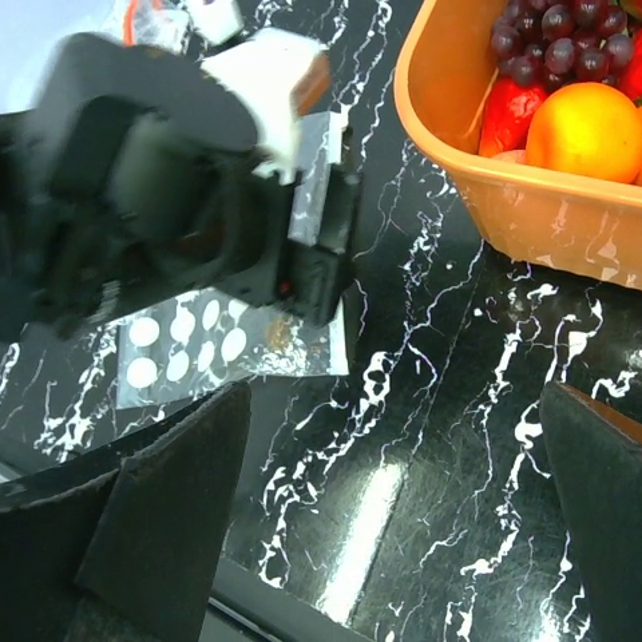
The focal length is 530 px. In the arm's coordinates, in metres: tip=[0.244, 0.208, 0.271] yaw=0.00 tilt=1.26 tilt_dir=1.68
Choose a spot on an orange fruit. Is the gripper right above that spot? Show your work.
Orange fruit: pixel (586, 127)
Where the gripper would land: (514, 475)
Offset right in the picture ≈ 0.074 m
Offset up in the picture ≈ 0.171 m
Picture right, in the arm's axes = (cos(yaw), sin(yaw)) = (cos(0.00), sin(0.00)) = (1.000, 0.000)
Picture up, in the arm's axes = (-sin(yaw), cos(yaw)) = (0.000, 1.000)
Move = offset right × picture right + offset up × picture up = 0.074 × (1.000, 0.000) + 0.171 × (0.000, 1.000) = (0.074, 0.171) m
Goal = tip + move = (0.244, 0.208) + (0.074, 0.171) = (0.318, 0.379) m
Length of the move = √(0.074² + 0.171²) = 0.186 m
Lined up (within 0.02 m)? 0.186 ≥ 0.02, so no
